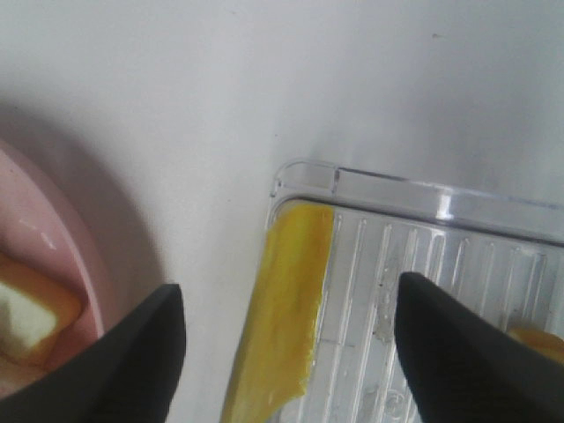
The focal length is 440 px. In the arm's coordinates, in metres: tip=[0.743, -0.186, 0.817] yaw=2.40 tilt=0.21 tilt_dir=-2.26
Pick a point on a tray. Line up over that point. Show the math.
Tray: pixel (490, 248)
Spot straight below the gripper: (279, 246)
Gap right in the picture ≈ 0.092 m
Gap up in the picture ≈ -0.001 m
Picture right, in the arm's axes = (cos(yaw), sin(yaw)) = (cos(2.40), sin(2.40)) = (-0.737, 0.675)
Picture up, in the arm's axes = (-sin(yaw), cos(yaw)) = (-0.675, -0.737)
Move = gap right × picture right + gap up × picture up = 0.092 × (-0.737, 0.675) + (-0.001) × (-0.675, -0.737) = (-0.067, 0.063) m
Goal = tip + move = (0.743, -0.186) + (-0.067, 0.063) = (0.676, -0.123) m
Length of the move = √((-0.067)² + 0.063²) = 0.092 m
Lined up before the move (within 0.02 m)? 0.092 ≥ 0.02, so no
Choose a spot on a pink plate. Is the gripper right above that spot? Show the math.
Pink plate: pixel (44, 233)
Spot straight below the gripper: (279, 246)
Gap right in the picture ≈ -0.101 m
Gap up in the picture ≈ 0.002 m
Picture right, in the arm's axes = (cos(yaw), sin(yaw)) = (cos(2.40), sin(2.40)) = (-0.737, 0.675)
Picture up, in the arm's axes = (-sin(yaw), cos(yaw)) = (-0.675, -0.737)
Move = gap right × picture right + gap up × picture up = -0.101 × (-0.737, 0.675) + 0.002 × (-0.675, -0.737) = (0.073, -0.070) m
Goal = tip + move = (0.743, -0.186) + (0.073, -0.070) = (0.816, -0.256) m
Length of the move = √(0.073² + (-0.070)²) = 0.101 m
Lined up (within 0.02 m)? 0.101 ≥ 0.02, so no
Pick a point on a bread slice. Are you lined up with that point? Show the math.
Bread slice: pixel (38, 307)
Spot straight below the gripper: (279, 246)
Gap right in the picture ≈ -0.094 m
Gap up in the picture ≈ -0.022 m
Picture right, in the arm's axes = (cos(yaw), sin(yaw)) = (cos(2.40), sin(2.40)) = (-0.737, 0.675)
Picture up, in the arm's axes = (-sin(yaw), cos(yaw)) = (-0.675, -0.737)
Move = gap right × picture right + gap up × picture up = -0.094 × (-0.737, 0.675) + (-0.022) × (-0.675, -0.737) = (0.084, -0.047) m
Goal = tip + move = (0.743, -0.186) + (0.084, -0.047) = (0.827, -0.233) m
Length of the move = √(0.084² + (-0.047)²) = 0.096 m
Lined up (within 0.02 m)? 0.096 ≥ 0.02, so no
